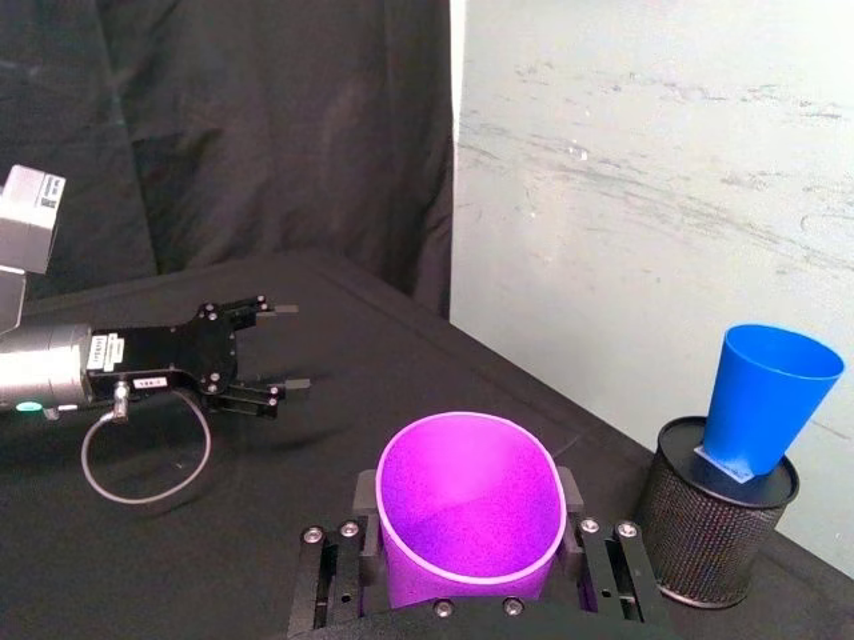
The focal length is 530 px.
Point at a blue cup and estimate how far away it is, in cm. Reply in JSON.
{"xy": [778, 374], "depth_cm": 28.9}
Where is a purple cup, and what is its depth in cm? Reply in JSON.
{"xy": [470, 492], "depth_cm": 16.8}
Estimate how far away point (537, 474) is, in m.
0.154
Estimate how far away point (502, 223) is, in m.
0.949
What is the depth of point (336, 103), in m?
0.812
